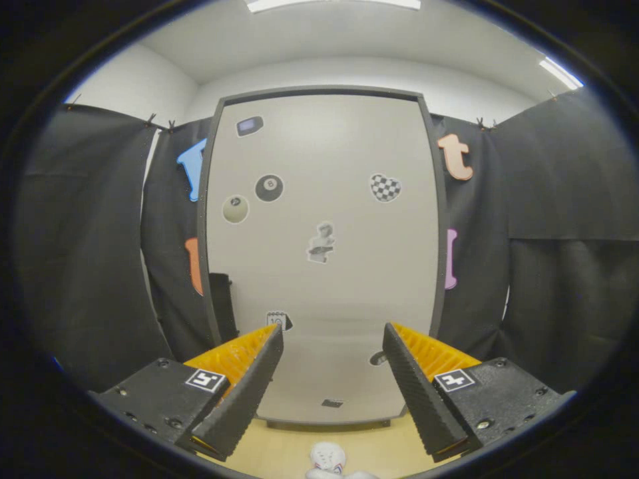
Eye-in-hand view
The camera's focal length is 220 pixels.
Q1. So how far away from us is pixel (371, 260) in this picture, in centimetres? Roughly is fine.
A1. 30 centimetres

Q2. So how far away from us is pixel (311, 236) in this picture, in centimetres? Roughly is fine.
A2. 30 centimetres

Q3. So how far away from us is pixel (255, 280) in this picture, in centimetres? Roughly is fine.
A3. 31 centimetres

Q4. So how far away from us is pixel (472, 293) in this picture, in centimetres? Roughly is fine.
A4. 84 centimetres

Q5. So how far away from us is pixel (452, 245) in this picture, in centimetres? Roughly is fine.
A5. 86 centimetres

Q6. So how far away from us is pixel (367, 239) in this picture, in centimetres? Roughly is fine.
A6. 30 centimetres

